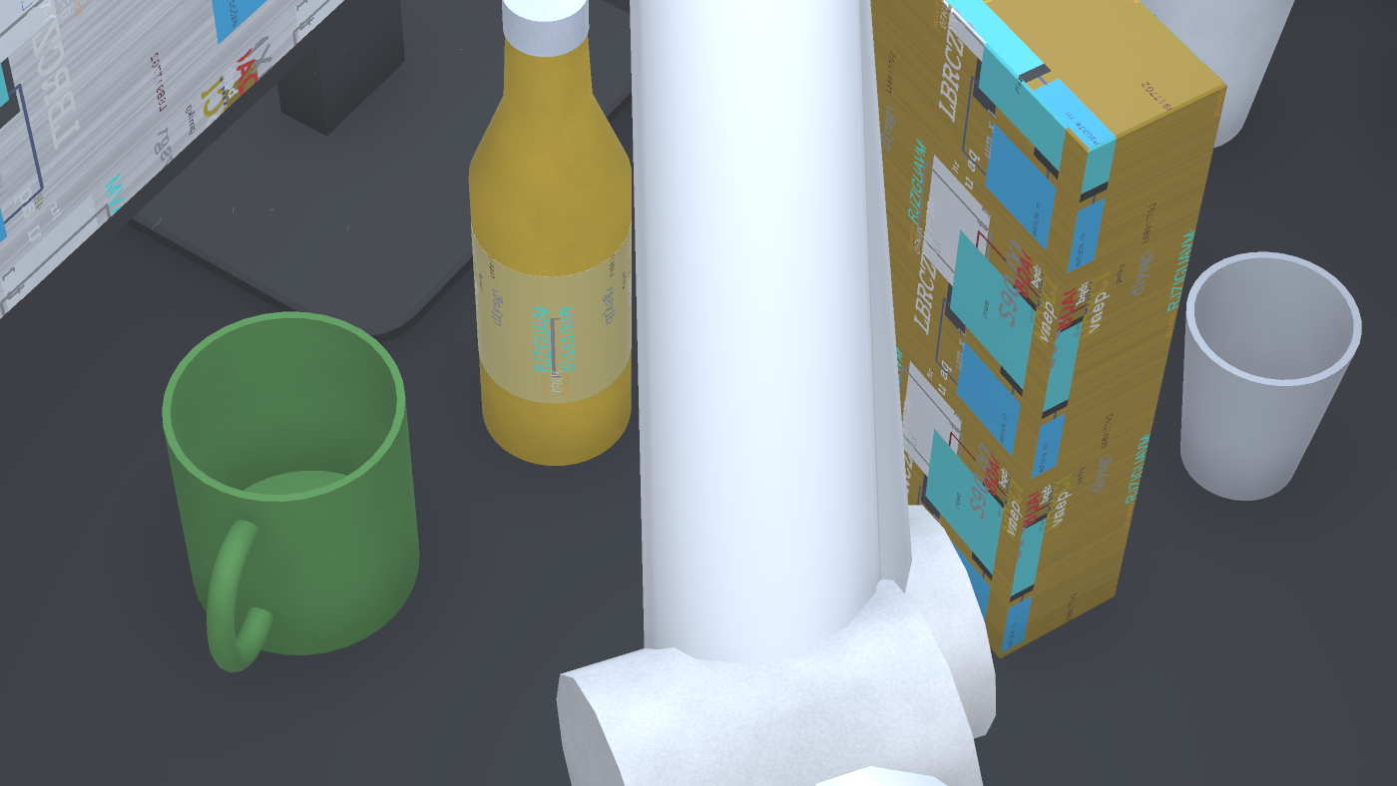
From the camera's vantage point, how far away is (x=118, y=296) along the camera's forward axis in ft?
4.126

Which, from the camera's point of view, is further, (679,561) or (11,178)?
(11,178)

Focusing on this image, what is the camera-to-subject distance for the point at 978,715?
1.010 meters

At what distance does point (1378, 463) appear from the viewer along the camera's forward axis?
1216 mm

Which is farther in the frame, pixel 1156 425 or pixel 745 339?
pixel 1156 425

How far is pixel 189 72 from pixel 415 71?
0.178 meters

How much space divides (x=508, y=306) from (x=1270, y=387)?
28.6 cm

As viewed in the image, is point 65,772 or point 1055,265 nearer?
point 1055,265

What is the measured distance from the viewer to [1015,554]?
110.1 cm

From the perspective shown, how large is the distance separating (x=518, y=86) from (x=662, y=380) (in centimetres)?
28.8

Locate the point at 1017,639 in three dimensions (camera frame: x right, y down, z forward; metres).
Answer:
(0.121, 0.093, 1.150)

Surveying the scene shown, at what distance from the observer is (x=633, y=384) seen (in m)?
1.234

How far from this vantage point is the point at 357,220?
127.3cm

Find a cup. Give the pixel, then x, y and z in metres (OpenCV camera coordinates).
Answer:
[1264, 338], at (0.223, -0.021, 1.198)

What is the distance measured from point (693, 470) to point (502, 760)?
35.9cm

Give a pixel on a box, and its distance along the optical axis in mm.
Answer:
(1036, 276), 997 mm

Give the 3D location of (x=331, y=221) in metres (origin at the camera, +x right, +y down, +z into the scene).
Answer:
(-0.153, -0.072, 1.272)

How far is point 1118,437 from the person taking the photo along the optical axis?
1.079 metres

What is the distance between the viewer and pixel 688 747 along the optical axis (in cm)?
76.0
